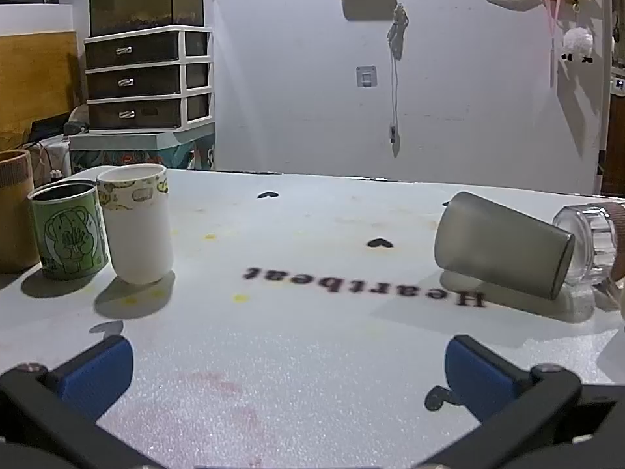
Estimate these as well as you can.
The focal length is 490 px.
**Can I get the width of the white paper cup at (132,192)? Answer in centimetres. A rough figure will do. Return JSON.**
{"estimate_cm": 6}

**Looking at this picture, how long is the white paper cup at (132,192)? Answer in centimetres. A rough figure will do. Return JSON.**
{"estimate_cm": 11}

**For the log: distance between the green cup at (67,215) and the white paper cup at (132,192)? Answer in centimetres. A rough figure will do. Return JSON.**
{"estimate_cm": 9}

